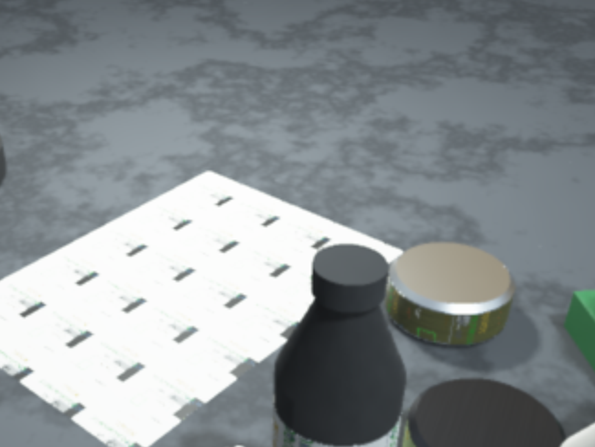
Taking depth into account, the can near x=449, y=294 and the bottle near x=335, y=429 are 24.8 cm apart.
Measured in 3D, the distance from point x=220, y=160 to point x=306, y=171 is 8.4 cm.
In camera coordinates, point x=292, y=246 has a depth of 67.8 cm.
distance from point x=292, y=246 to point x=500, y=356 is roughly 19.0 cm
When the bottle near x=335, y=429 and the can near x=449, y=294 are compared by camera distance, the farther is the can.
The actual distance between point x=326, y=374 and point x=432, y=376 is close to 23.2 cm.
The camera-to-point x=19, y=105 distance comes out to 90.4 cm.
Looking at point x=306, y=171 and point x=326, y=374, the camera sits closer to point x=326, y=374.
